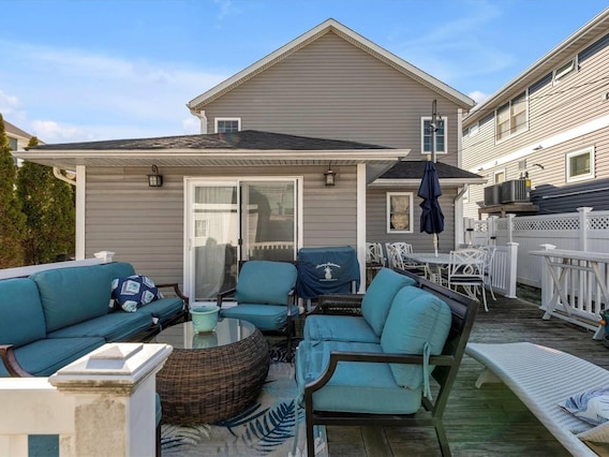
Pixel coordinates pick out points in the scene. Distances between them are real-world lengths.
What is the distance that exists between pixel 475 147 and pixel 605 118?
6.30 m

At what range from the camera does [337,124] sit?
374 inches

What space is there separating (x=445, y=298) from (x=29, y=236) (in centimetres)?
983

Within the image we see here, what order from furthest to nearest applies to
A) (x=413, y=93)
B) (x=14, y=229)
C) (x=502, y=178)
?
(x=502, y=178), (x=413, y=93), (x=14, y=229)

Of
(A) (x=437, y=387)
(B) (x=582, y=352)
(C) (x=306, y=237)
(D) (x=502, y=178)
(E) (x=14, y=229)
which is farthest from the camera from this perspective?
(D) (x=502, y=178)

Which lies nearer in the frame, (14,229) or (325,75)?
(14,229)

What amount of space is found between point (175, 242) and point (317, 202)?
2.37 meters

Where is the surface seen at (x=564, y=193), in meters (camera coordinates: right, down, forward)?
(7.43, -1.00, 9.39)

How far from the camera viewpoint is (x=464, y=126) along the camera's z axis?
15.0 m

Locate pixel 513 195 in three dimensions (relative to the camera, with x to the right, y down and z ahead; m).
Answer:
(6.46, -1.02, 10.22)

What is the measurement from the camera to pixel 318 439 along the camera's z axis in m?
2.21

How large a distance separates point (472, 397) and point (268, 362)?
172cm

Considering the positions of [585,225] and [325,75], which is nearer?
[585,225]

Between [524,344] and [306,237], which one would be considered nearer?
[524,344]

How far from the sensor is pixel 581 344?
12.8 feet

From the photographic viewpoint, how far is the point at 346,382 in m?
2.00

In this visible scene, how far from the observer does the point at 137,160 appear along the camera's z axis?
16.2ft

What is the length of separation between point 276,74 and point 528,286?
8.52m

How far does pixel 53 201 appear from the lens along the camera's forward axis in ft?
29.1

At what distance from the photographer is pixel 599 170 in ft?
27.1

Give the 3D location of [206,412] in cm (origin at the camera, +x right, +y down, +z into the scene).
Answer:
(-69, 130, 240)

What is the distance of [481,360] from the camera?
2690mm

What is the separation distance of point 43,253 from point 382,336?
31.8 feet
